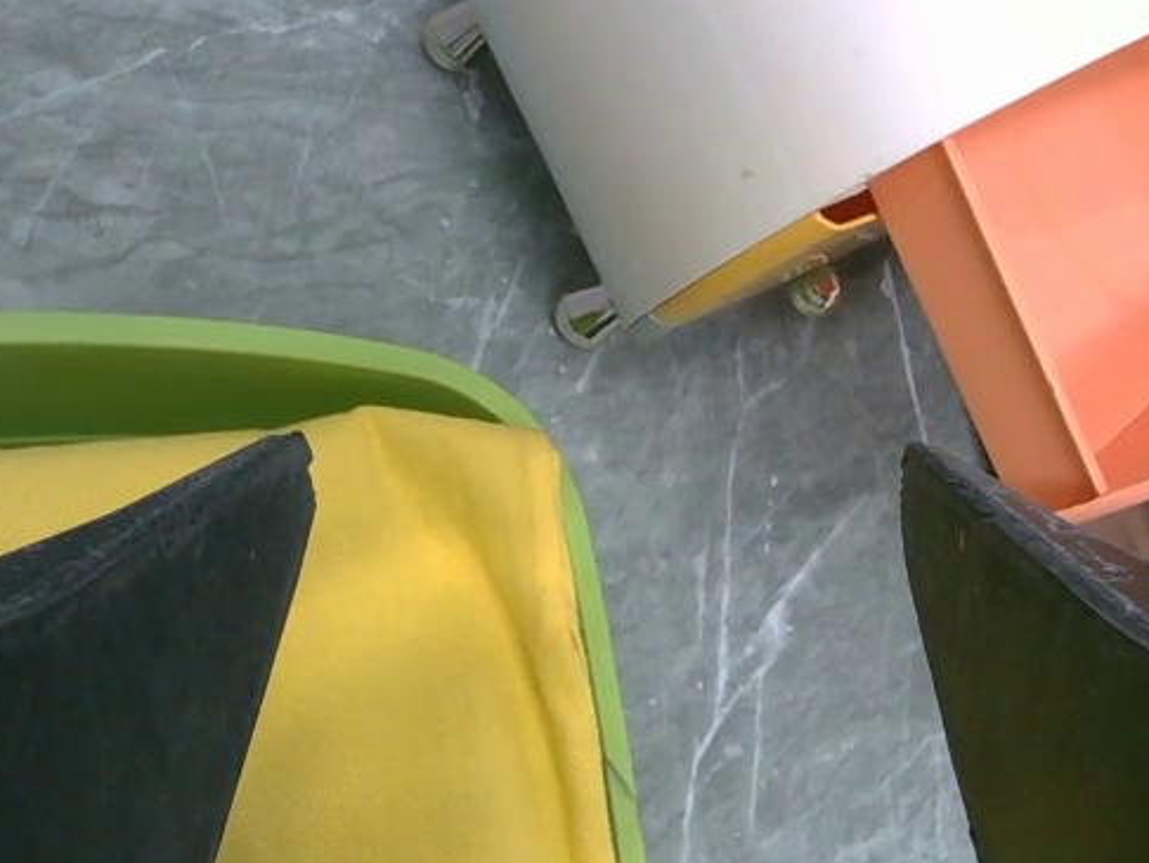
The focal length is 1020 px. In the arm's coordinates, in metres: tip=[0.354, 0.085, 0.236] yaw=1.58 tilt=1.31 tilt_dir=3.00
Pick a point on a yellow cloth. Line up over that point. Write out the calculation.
Yellow cloth: pixel (419, 795)
Spot straight below the gripper: (341, 585)
Error right in the picture ≈ 0.026 m
Error up in the picture ≈ -0.050 m
Picture right, in the arm's axes = (cos(yaw), sin(yaw)) = (cos(1.58), sin(1.58)) = (-0.009, 1.000)
Picture up, in the arm's axes = (-sin(yaw), cos(yaw)) = (-1.000, -0.009)
Move = error right * picture right + error up * picture up = 0.026 * (-0.009, 1.000) + (-0.050) * (-1.000, -0.009) = (0.050, 0.026) m
Goal = tip + move = (0.354, 0.085) + (0.050, 0.026) = (0.404, 0.111) m
Distance to move = sqrt(0.050^2 + 0.026^2) = 0.056 m
Lined up before moving (within 0.02 m)? 0.056 >= 0.02, so no
